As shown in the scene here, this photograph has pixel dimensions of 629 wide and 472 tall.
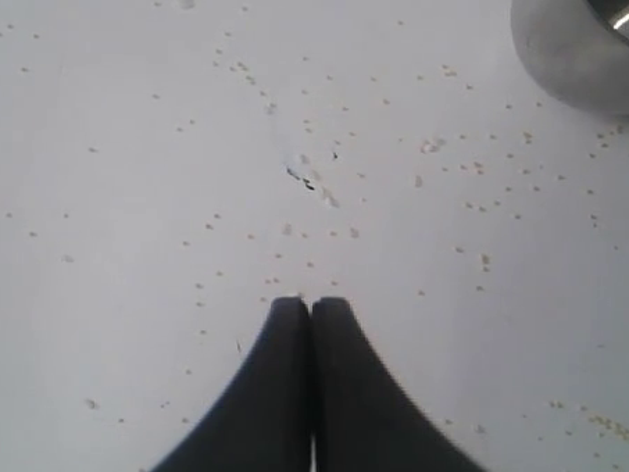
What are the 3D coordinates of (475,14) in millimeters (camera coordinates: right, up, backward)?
(66, 90, -273)

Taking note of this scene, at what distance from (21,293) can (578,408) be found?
218mm

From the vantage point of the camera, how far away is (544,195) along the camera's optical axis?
0.884ft

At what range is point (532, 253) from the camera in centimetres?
26.9

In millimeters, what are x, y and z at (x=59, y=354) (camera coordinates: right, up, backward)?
(-100, -46, -272)

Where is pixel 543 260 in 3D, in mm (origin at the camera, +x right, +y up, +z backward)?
(88, -9, -269)

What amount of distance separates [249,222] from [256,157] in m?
0.03

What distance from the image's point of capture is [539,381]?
26.7 cm

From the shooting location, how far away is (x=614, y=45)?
19.7 centimetres

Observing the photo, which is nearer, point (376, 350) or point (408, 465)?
point (408, 465)

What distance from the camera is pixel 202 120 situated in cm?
27.4

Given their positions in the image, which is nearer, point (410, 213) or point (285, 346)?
point (285, 346)

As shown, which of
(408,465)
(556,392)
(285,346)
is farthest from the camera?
(556,392)

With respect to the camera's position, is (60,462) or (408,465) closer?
(408,465)

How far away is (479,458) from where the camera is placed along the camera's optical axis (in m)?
0.27

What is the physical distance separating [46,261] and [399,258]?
0.458 ft

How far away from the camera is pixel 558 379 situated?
26.7cm

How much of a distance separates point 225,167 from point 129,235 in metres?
0.05

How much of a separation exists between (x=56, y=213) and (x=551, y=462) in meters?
0.21

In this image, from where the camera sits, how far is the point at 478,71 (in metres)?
0.27

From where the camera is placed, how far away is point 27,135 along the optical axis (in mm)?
275

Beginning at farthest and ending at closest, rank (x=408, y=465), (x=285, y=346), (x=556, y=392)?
(x=556, y=392) → (x=285, y=346) → (x=408, y=465)

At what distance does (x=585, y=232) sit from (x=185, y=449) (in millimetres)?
228
